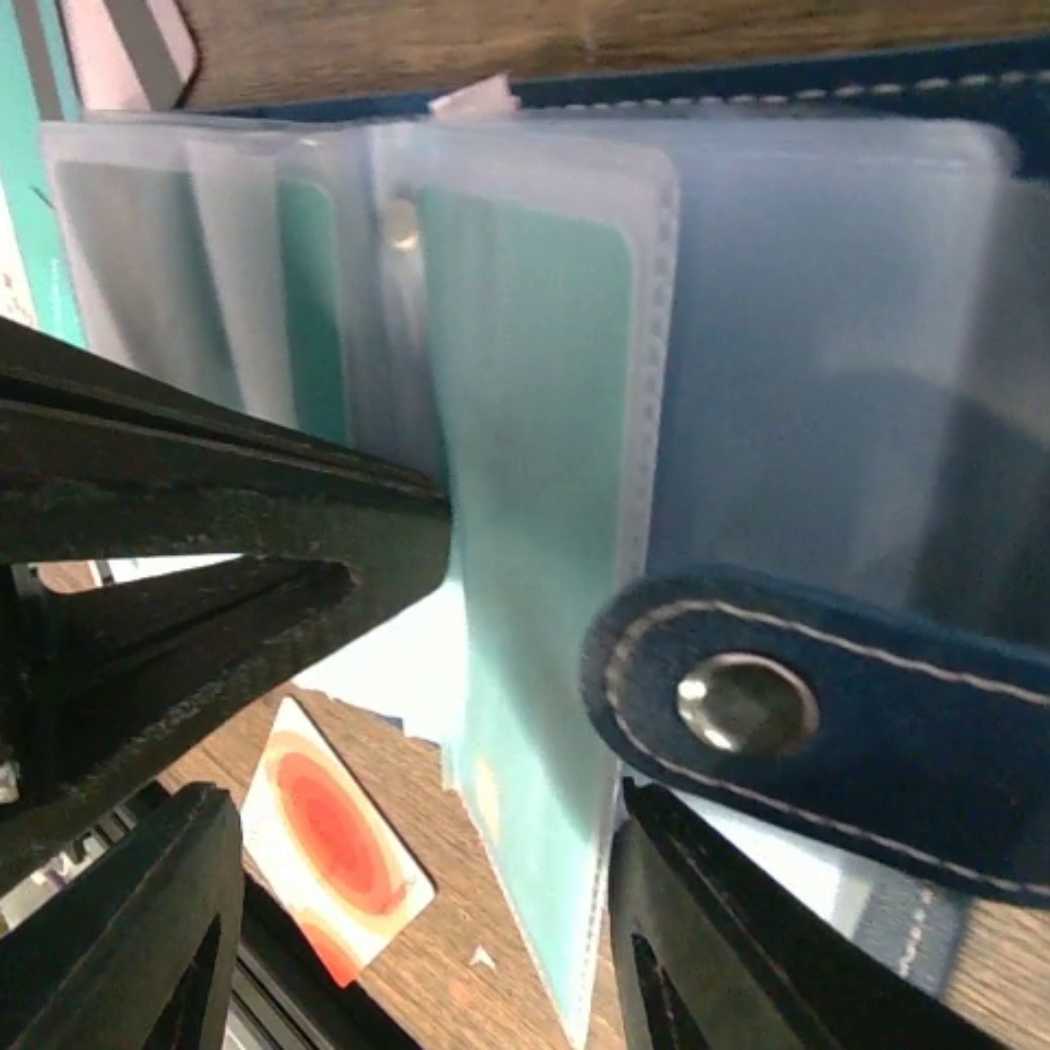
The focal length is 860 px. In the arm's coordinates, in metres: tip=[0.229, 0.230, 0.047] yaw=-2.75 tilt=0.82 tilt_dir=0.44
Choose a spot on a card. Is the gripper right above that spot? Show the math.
Card: at (320, 843)
Spot straight below the gripper: (535, 754)
Offset right in the image ≈ -0.078 m
Offset up in the image ≈ -0.091 m
Image right, in the arm's axes = (cos(yaw), sin(yaw)) = (cos(-2.75), sin(-2.75)) = (-0.924, -0.382)
Image up, in the arm's axes = (-sin(yaw), cos(yaw)) = (0.382, -0.924)
Move = offset right × image right + offset up × image up = -0.078 × (-0.924, -0.382) + (-0.091) × (0.382, -0.924) = (0.037, 0.114) m
Target = tip + move = (0.229, 0.230) + (0.037, 0.114) = (0.266, 0.344) m
Distance to move = √(0.037² + 0.114²) = 0.120 m
Lined up (within 0.02 m)? 0.120 ≥ 0.02, so no
